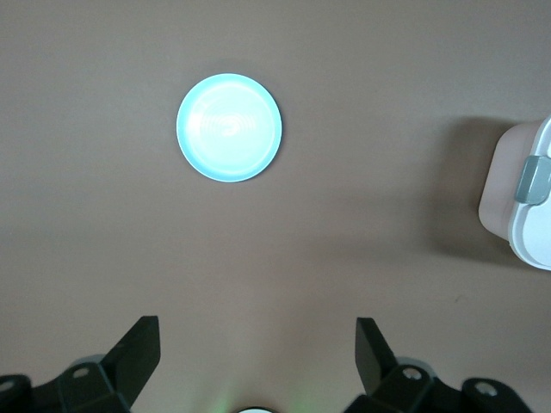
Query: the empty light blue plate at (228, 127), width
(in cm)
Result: About 18.5 centimeters.
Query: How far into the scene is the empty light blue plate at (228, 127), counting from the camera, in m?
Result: About 0.592 meters.
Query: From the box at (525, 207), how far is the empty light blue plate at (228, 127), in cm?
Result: About 47.1 centimeters.
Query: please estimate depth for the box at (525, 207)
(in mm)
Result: About 453 millimeters.
